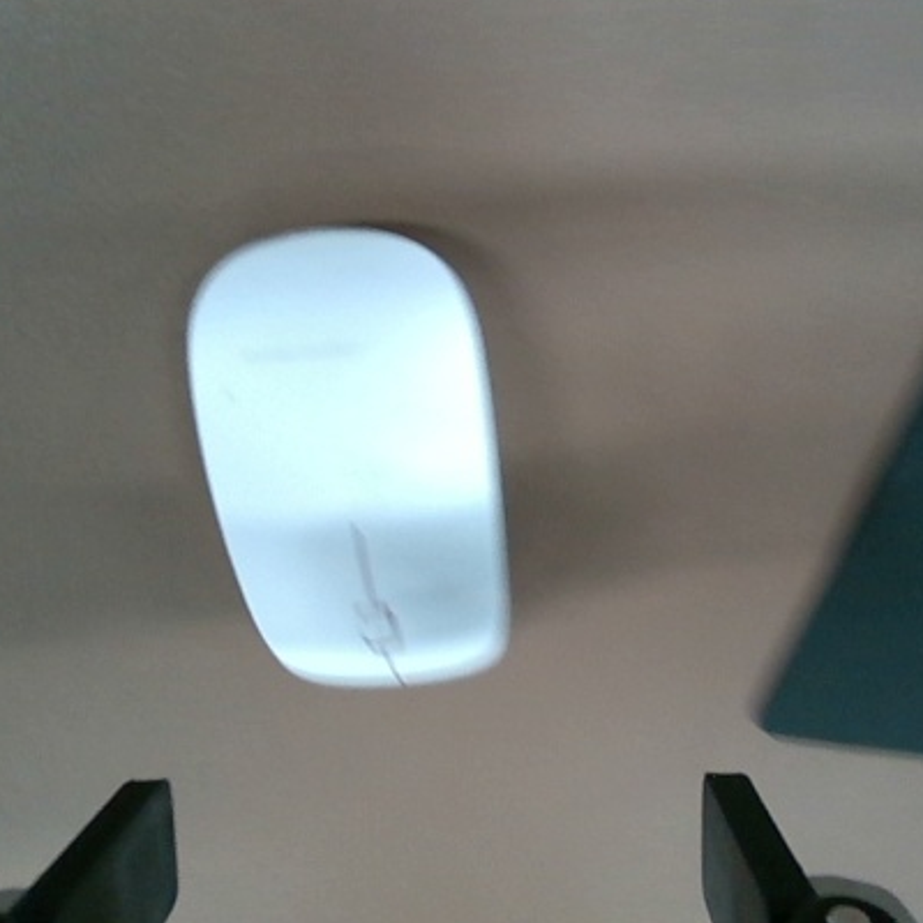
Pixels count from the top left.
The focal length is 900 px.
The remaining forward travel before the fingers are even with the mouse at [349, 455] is 35 mm.
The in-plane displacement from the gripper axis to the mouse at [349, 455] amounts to 22 mm to the left and 59 mm up.
